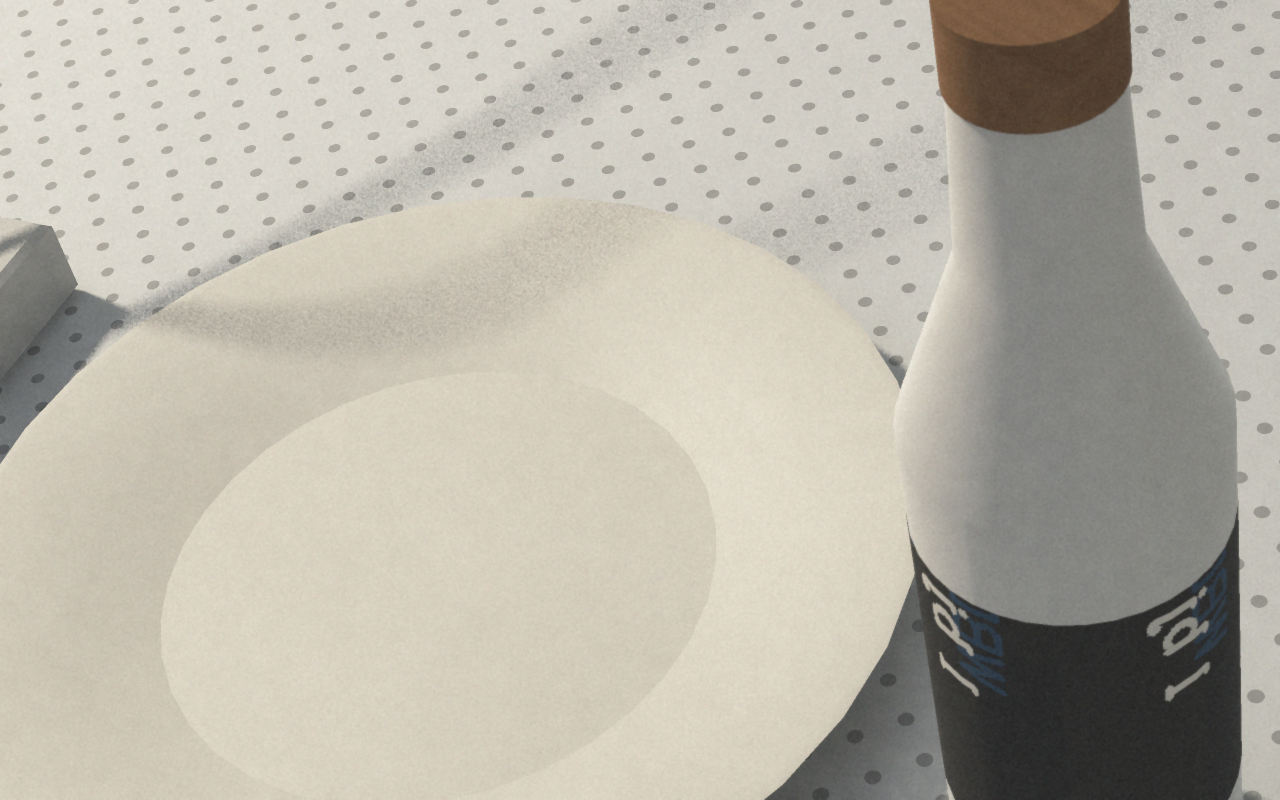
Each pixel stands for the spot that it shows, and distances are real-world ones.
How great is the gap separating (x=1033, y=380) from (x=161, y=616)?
294 mm

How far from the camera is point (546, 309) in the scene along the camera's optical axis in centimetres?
68.4

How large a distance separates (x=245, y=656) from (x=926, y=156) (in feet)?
0.791

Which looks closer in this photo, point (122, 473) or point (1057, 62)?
point (1057, 62)

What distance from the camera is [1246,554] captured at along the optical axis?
595 millimetres

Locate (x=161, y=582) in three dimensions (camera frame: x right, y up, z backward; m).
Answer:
(-0.122, -0.047, -0.644)

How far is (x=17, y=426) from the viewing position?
703mm

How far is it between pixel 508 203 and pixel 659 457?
98mm

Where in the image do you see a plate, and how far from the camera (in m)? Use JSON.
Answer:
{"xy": [456, 523], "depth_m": 0.641}

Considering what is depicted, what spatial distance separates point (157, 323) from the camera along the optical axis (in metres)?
0.692

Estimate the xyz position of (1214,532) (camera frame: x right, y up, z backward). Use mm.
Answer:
(100, -23, -442)

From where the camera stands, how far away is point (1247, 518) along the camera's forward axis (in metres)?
0.603

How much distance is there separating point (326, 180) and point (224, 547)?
150mm

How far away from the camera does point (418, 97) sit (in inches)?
30.63

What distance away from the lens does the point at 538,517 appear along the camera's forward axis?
0.638 meters

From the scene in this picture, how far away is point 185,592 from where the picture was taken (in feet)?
2.103

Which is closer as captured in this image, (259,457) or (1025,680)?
(1025,680)

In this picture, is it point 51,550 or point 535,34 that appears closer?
point 51,550
